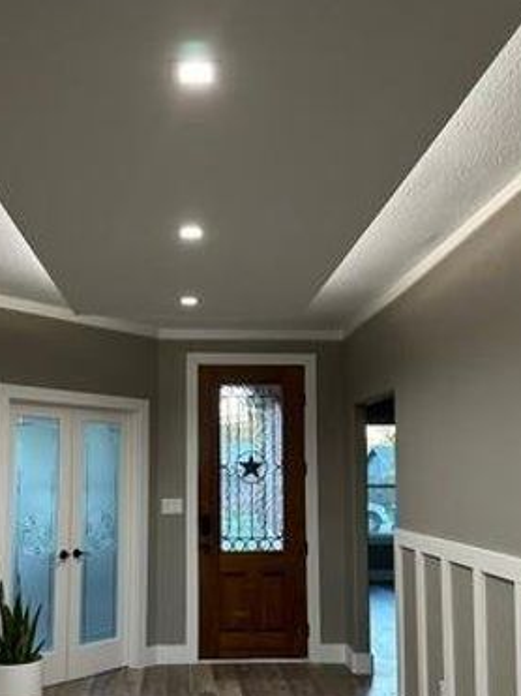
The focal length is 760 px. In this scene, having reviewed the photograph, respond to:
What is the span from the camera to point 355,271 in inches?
171

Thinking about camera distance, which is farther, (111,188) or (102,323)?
(102,323)

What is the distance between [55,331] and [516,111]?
135 inches

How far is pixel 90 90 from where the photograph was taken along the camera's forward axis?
6.43ft

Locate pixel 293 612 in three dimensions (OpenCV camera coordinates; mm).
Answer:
(249, 1990, 5572)

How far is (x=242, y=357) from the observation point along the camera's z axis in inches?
231

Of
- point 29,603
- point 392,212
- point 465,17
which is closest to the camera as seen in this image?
point 465,17

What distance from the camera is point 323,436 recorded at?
582 cm

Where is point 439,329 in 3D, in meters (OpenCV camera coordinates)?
(0.87, -0.08, 3.79)

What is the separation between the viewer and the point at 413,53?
1.83m

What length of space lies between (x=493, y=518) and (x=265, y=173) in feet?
5.35

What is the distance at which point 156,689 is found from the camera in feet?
15.6

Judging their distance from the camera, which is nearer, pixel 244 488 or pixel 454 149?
pixel 454 149

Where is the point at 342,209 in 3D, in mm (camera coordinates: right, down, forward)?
(293, -496, 2847)

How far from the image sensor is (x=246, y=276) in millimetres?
3833

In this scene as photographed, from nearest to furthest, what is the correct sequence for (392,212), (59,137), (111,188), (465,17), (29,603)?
(465,17)
(59,137)
(111,188)
(392,212)
(29,603)

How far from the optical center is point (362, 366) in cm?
532

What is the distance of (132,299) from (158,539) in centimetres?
213

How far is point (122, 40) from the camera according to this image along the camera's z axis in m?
1.75

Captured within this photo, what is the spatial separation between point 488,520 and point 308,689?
2.37m

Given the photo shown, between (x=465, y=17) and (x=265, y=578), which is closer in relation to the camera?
(x=465, y=17)

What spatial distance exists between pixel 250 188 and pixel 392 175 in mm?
477

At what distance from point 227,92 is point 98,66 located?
1.11 ft
